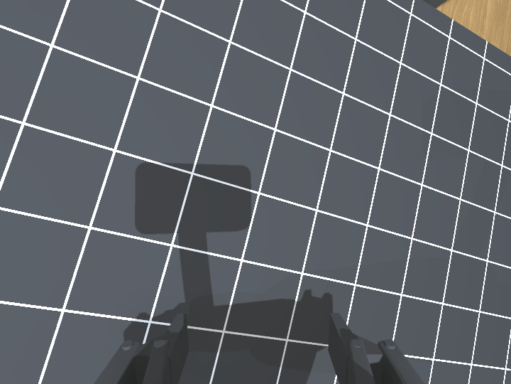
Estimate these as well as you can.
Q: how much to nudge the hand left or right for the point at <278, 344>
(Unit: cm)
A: right: 1.4 centimetres
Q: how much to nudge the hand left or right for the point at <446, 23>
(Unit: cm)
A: right: 16.8 centimetres
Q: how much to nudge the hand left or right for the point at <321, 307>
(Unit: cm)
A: right: 4.6 centimetres
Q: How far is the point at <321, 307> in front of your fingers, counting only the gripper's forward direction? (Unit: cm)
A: approximately 4.5 centimetres
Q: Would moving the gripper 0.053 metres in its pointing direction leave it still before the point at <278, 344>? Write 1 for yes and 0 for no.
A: 0
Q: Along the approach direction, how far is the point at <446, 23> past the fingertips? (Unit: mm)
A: approximately 140 millimetres
